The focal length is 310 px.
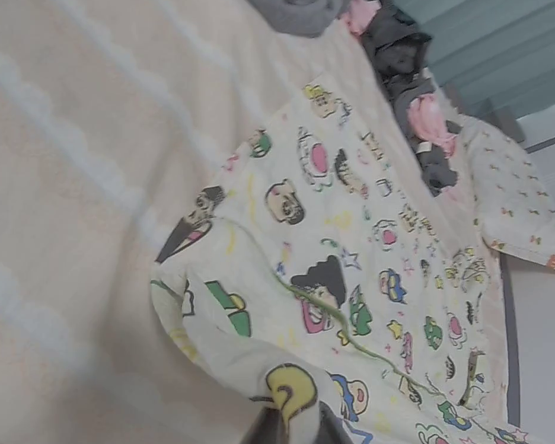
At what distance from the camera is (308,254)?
231 millimetres

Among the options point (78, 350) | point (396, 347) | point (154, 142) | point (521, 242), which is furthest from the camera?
point (521, 242)

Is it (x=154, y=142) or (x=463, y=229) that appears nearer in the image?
(x=154, y=142)

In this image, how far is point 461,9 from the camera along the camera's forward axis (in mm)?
1112

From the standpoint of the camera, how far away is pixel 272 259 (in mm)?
204

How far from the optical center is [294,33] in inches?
14.10

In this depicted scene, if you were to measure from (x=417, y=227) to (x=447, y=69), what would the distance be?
55.63 inches

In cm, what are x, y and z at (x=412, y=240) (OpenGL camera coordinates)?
(18.7, -2.4, -40.2)

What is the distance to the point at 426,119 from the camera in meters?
0.500

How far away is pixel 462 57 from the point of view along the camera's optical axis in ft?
4.242

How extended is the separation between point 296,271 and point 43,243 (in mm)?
155

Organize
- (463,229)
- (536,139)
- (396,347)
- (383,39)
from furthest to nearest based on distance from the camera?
(536,139) → (463,229) → (383,39) → (396,347)

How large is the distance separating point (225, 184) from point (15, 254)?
12.7 cm

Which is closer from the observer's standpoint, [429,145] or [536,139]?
[429,145]

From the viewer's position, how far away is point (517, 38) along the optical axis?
1.097m

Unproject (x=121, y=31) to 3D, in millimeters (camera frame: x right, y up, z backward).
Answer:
(-114, 139, -191)

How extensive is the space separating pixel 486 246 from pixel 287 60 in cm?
78.5

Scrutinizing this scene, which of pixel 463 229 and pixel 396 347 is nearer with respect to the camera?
pixel 396 347

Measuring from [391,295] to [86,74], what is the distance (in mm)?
336

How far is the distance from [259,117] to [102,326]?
0.202 meters

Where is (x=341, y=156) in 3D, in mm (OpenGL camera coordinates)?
(70, 73, -330)

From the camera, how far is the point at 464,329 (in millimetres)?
416

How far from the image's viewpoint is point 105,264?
0.465 ft
